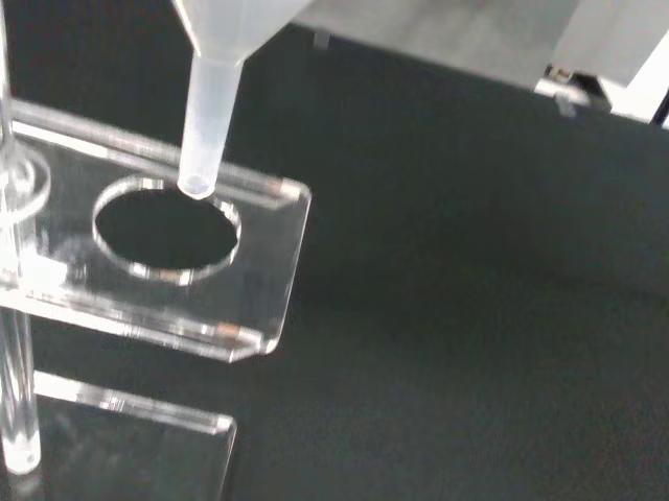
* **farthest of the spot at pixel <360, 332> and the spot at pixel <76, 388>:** The spot at pixel <360, 332>.
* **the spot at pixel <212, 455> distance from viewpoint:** 14.4 inches.
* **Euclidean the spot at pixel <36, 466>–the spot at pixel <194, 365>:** 4.1 inches.
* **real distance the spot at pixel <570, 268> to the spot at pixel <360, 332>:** 9.6 inches.
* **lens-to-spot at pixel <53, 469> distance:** 13.2 inches.
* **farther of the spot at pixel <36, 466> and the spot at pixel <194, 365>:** The spot at pixel <194, 365>.
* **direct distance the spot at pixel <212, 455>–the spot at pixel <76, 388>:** 3.5 inches.
